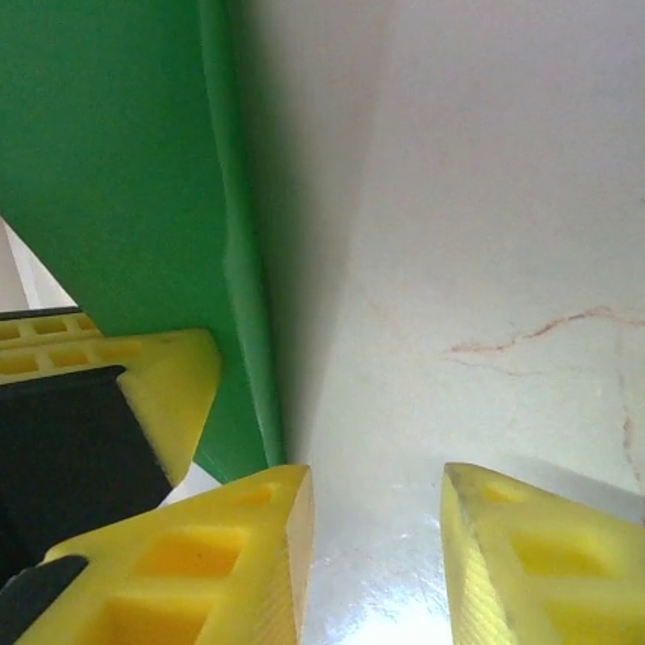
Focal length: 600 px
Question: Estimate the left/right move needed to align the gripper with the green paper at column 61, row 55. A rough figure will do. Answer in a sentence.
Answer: Measured sideways from the fingers, the position of the green paper is 0.07 meters left.

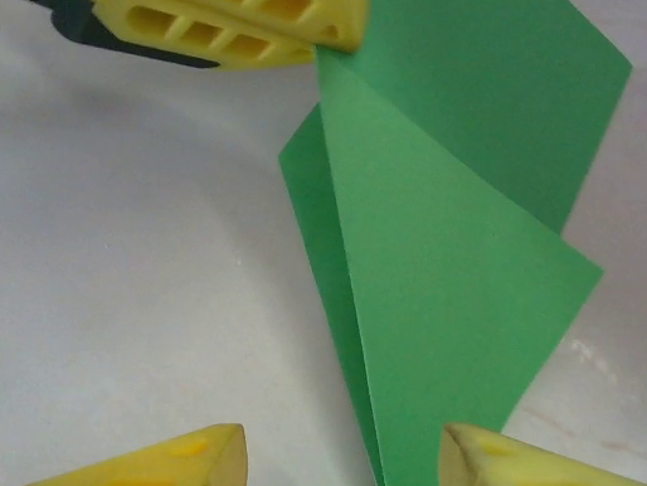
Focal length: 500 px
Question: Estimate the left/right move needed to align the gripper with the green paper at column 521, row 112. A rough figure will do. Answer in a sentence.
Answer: Measured sideways from the fingers, the position of the green paper at column 521, row 112 is 0.06 meters right.

